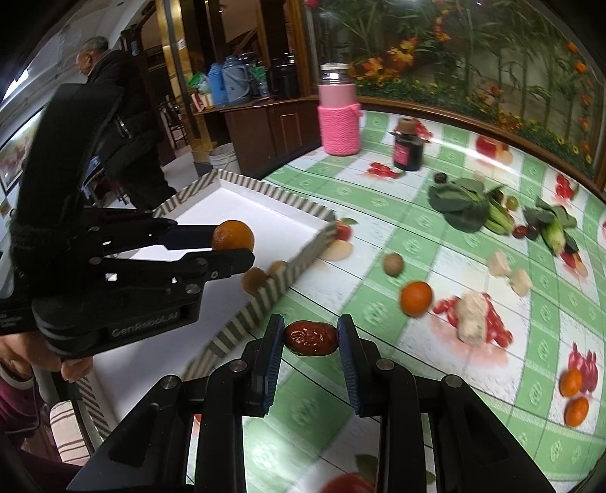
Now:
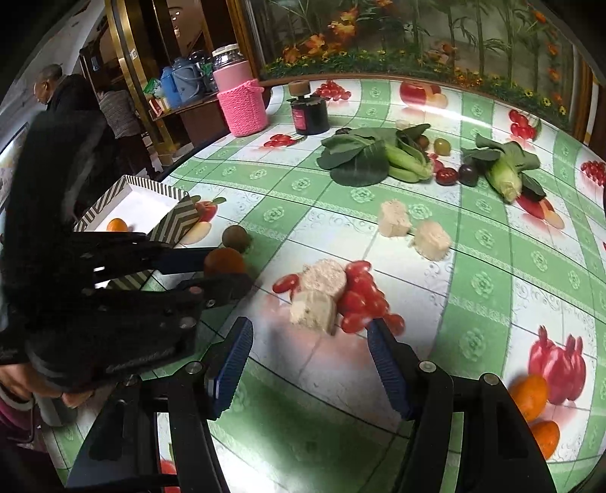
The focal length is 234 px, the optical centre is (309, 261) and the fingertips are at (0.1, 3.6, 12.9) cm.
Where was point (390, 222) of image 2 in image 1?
[502, 268]
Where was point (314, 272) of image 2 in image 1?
[471, 299]
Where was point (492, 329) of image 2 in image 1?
[551, 342]
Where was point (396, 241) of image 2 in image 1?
[499, 280]
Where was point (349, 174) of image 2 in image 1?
[458, 219]
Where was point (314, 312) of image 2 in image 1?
[482, 328]
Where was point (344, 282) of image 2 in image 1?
[487, 308]
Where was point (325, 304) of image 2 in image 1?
[484, 322]
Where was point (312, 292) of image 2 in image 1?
[478, 314]
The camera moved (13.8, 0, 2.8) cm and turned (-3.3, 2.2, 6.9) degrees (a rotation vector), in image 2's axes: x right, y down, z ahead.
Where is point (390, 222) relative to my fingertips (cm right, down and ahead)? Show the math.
Match in image 1: (502, 268)
Lens distortion: too large to triangulate
Depth: about 16.8 cm
Right of the camera: about 6.1 cm
Down from the camera: about -2.9 cm
Offset = (right, down, depth) - fingertips = (6.1, -2.9, 16.8) - (0.1, 3.6, 12.9) = (6.0, -6.5, 3.9) cm
Between the fingers? no
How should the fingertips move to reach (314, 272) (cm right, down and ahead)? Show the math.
Match in image 1: (471, 299)
Lens distortion: too large to triangulate
Depth: about 14.8 cm
Right of the camera = (x - centre x) * depth / focal length = (314 - 309) * 14.8 / 234 = 0.3 cm
Down from the camera = (y - centre y) * depth / focal length = (272 - 261) * 14.8 / 234 = 0.7 cm
Offset = (right, down, depth) - fingertips = (0.3, 0.7, 14.8) - (0.1, 3.6, 12.9) = (0.2, -2.9, 1.9) cm
Between the fingers? no
